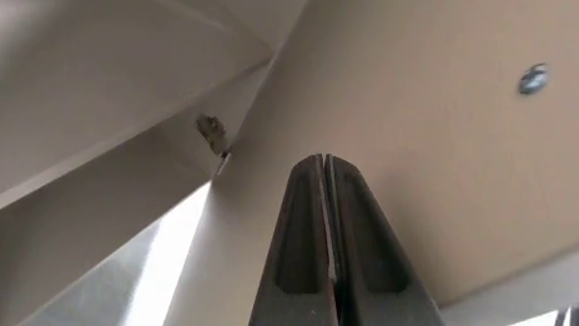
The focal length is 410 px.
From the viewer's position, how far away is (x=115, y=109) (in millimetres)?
335

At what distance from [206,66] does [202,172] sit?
0.909 feet

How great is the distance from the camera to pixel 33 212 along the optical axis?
0.523 m

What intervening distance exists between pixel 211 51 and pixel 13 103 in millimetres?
202

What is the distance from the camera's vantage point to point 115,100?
341 mm

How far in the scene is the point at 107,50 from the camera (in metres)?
0.371

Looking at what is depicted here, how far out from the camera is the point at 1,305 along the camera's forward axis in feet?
1.470

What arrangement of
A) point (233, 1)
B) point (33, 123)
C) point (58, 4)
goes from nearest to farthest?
point (33, 123)
point (58, 4)
point (233, 1)

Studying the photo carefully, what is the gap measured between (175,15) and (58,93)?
6.88 inches

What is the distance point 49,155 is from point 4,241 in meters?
0.291

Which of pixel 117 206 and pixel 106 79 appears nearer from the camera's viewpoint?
pixel 106 79

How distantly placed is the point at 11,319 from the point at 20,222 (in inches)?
4.80

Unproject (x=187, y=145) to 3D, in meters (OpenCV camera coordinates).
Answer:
(-0.161, -0.027, 0.651)

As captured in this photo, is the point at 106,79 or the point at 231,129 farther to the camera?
the point at 231,129

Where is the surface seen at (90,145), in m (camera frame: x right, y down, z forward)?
(-0.147, -0.013, 0.304)

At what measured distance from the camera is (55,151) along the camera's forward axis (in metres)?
0.287

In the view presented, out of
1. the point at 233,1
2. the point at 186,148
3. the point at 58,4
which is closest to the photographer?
the point at 58,4

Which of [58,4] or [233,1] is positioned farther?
[233,1]

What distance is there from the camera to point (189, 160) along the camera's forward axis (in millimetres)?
668

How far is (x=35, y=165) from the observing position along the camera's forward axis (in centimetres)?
27.3

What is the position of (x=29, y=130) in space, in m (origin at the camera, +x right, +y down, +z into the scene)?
(-0.182, -0.022, 0.287)

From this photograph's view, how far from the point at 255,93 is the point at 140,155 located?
0.237m

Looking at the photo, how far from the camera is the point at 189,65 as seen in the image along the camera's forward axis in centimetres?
41.2
